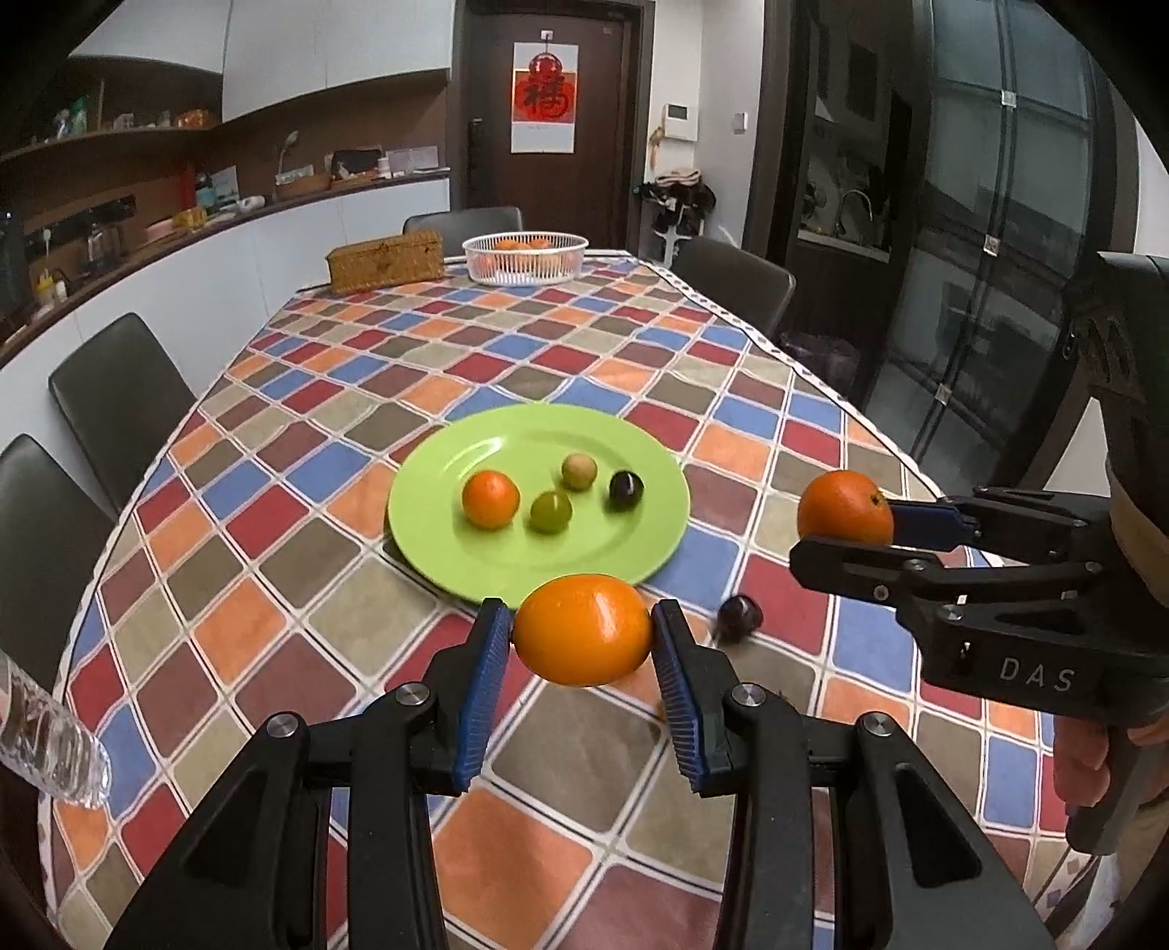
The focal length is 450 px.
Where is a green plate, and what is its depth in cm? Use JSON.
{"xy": [525, 443], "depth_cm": 38.6}
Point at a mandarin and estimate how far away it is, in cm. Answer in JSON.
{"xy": [842, 506], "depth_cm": 13.4}
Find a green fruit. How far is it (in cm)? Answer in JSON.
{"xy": [549, 512], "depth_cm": 30.3}
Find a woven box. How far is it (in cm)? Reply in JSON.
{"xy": [387, 261], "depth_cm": 78.9}
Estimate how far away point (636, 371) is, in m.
0.517
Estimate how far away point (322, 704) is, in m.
0.207
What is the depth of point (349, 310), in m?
0.713
